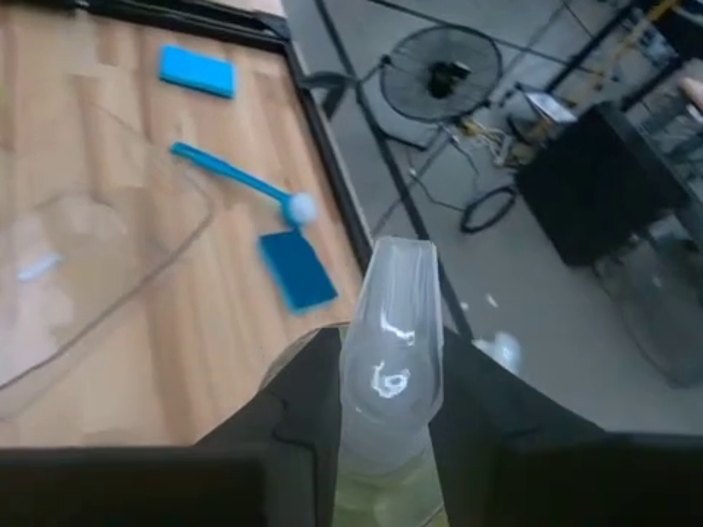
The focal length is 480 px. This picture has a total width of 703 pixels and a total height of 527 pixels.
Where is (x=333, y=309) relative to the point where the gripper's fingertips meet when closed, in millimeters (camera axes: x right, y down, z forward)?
(-30, 38, 474)

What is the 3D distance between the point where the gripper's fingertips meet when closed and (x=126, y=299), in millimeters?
428

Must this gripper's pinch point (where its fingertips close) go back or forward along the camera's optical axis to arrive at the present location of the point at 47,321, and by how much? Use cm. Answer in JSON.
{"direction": "forward", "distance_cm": 31.4}

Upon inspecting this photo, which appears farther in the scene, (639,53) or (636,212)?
(639,53)

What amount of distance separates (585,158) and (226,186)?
7.175 feet

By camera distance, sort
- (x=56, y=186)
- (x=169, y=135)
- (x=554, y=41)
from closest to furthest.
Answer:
(x=56, y=186) → (x=169, y=135) → (x=554, y=41)

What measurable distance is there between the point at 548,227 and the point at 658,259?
26.19 inches

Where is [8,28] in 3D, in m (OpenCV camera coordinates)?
(-0.430, -0.294, 0.575)

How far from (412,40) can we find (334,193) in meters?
1.667

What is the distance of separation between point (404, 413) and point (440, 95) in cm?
230.7

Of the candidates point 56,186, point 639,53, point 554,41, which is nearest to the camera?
point 56,186

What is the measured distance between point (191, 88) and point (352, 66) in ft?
6.727

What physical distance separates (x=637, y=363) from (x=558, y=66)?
2.608m

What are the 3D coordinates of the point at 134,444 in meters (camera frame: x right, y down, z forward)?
(-0.190, 0.158, 0.404)

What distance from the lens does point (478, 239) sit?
225.5 centimetres

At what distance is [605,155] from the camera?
2255mm

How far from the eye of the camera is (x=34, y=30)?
59.3 cm

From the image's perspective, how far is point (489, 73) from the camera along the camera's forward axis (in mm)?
2123

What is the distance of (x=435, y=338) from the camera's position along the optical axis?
0.318ft

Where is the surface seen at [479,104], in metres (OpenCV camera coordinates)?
(0.612, -0.761, 2.303)

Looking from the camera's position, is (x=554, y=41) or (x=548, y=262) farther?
(x=554, y=41)

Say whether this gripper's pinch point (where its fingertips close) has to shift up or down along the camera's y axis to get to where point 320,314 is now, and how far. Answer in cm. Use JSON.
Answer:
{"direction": "down", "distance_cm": 4.2}

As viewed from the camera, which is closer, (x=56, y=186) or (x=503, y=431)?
(x=503, y=431)

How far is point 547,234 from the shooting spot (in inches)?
100.38

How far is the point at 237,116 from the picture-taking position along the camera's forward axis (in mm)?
684

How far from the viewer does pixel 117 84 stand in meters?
0.611

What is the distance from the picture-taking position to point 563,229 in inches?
97.55
